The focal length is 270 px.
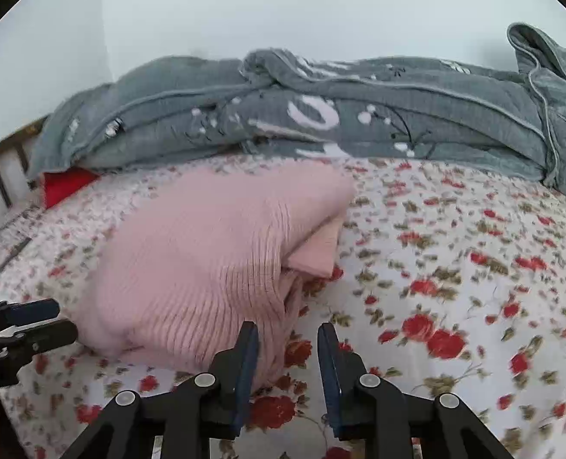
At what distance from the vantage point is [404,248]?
0.687ft

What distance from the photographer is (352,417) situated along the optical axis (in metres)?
0.059

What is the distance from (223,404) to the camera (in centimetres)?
6.3

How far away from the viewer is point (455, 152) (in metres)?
0.379

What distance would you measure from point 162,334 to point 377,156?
1.397 feet

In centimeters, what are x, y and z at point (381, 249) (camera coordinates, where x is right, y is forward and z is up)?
(8.4, 21.4, -1.6)

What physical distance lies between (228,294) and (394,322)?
9.7 cm

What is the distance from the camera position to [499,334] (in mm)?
110

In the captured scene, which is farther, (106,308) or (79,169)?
(79,169)

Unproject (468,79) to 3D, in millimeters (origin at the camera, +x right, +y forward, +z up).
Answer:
(342, 352, 300)

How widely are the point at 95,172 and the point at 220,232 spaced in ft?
2.904

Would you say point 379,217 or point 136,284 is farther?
point 379,217

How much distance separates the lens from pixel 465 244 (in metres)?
0.197

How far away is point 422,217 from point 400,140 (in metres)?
0.225

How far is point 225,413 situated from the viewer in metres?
0.060

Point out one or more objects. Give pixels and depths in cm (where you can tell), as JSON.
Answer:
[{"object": "white wall", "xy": [284, 8]}, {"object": "rumpled grey blanket", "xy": [327, 115], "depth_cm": 44.3}]

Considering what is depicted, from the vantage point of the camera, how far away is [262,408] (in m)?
0.111

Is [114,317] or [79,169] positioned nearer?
[114,317]
